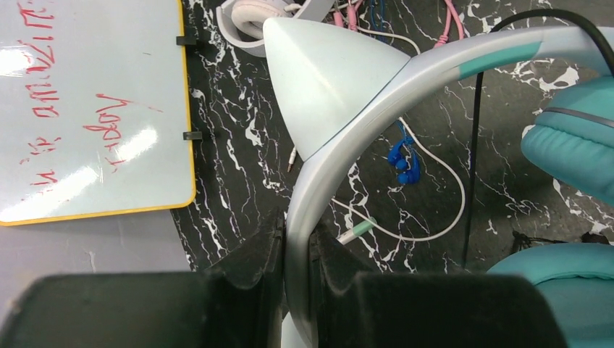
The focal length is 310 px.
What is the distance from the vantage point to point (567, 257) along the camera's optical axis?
0.157 metres

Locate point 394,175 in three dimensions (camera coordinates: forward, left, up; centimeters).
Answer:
(36.9, -10.9, 0.1)

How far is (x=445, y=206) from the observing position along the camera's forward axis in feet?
1.127

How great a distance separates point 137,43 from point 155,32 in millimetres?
32

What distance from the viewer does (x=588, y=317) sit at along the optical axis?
13.6cm

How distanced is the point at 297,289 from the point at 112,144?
0.476m

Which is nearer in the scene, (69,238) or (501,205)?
(501,205)

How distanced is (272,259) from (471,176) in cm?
29.9

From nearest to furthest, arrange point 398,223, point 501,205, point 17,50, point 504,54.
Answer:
point 504,54, point 501,205, point 398,223, point 17,50

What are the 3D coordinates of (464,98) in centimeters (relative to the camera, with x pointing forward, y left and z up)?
(32.1, -16.9, 8.1)

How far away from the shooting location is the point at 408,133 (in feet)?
1.165

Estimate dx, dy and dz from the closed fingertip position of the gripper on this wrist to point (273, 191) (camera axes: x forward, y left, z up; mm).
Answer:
(319, 39, -3)

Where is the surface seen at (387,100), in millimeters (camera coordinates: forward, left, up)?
(95, -26, 23)

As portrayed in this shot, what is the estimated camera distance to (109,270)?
519mm

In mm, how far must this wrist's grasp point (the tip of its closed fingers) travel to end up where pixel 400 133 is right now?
250

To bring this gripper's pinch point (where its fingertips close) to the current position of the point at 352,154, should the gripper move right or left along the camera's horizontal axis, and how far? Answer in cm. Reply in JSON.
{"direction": "right", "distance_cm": 1.9}

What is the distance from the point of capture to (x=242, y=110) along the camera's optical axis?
482 millimetres

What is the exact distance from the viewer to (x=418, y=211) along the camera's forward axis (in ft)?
1.181

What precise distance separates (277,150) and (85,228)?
352 millimetres

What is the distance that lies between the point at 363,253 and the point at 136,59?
442 millimetres

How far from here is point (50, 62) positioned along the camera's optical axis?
438 mm

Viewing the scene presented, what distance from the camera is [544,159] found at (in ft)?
0.383

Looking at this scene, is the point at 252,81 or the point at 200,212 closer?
the point at 252,81

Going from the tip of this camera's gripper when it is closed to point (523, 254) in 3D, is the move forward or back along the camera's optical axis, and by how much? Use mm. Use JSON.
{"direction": "forward", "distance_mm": 20}

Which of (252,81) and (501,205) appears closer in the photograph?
(501,205)

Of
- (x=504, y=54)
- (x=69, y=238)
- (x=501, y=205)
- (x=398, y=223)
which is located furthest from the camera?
(x=69, y=238)
